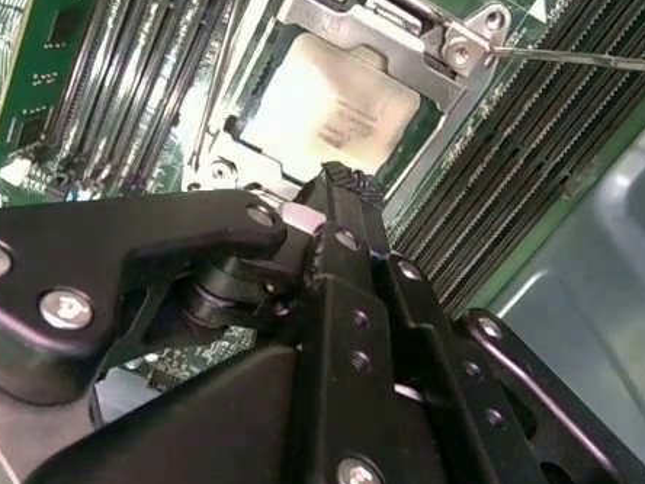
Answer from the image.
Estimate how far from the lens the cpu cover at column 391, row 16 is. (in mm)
About 164 mm from the camera.
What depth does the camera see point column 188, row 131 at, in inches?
It's 7.3 in away.
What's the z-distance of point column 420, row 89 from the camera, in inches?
Maybe 6.9 in.
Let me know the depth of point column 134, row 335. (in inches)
It's roughly 3.7 in from the lens.
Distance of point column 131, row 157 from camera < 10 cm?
No.
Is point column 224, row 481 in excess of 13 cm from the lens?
No.
